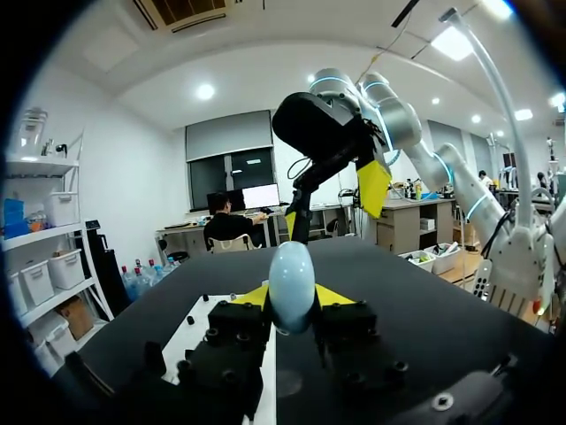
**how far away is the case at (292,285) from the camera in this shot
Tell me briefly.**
From the lens, the case at (292,285) is about 0.09 m away.

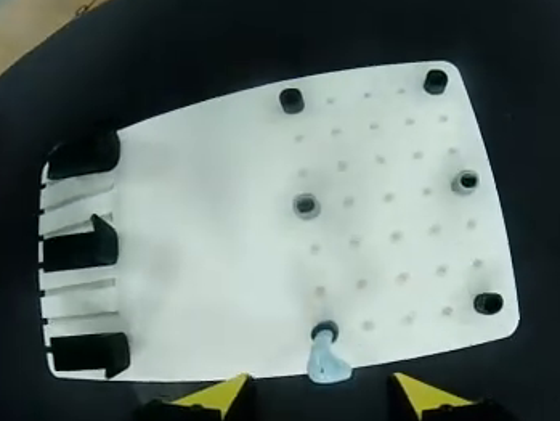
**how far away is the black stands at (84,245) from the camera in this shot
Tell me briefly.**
From the lens, the black stands at (84,245) is about 0.17 m away.

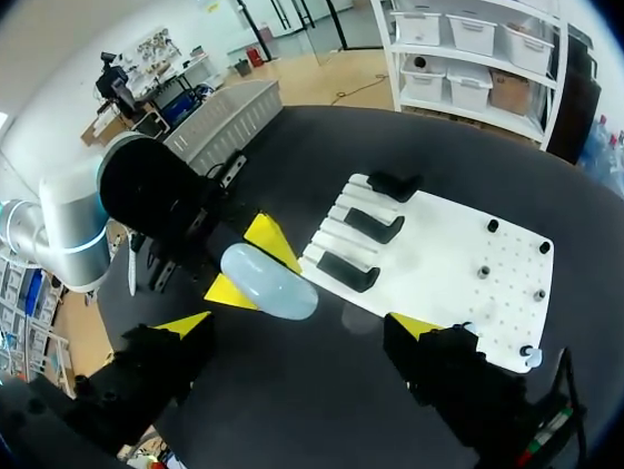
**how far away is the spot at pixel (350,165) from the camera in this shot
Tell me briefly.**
From the lens, the spot at pixel (350,165) is about 0.34 m away.

